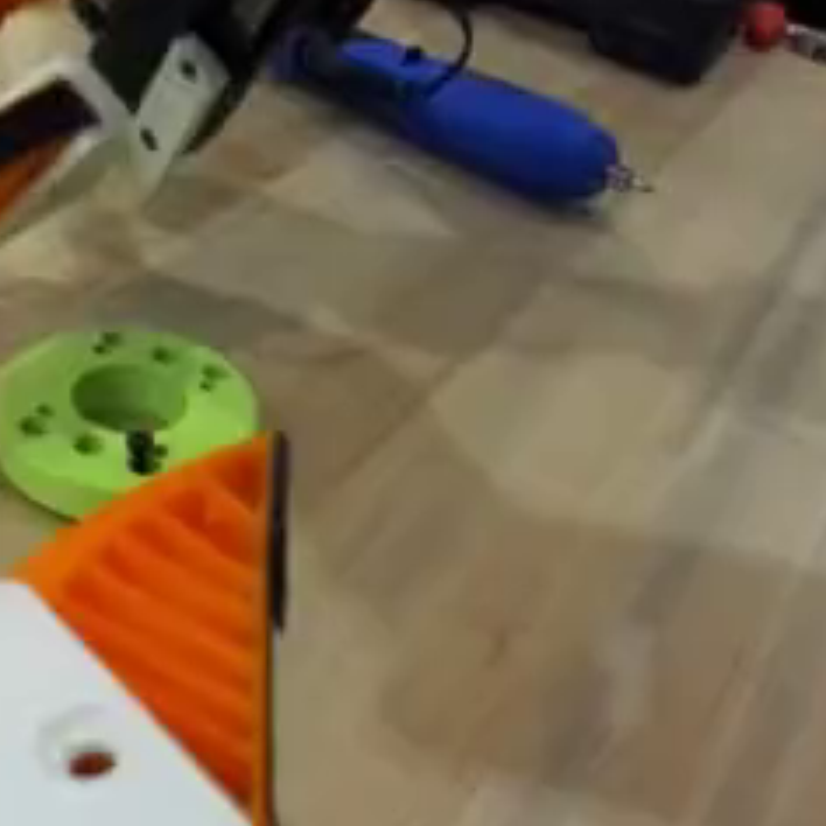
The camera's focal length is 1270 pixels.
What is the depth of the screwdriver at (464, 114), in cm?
60.6
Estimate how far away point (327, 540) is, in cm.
41.2
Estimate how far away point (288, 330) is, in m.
0.508
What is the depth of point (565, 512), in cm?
44.4
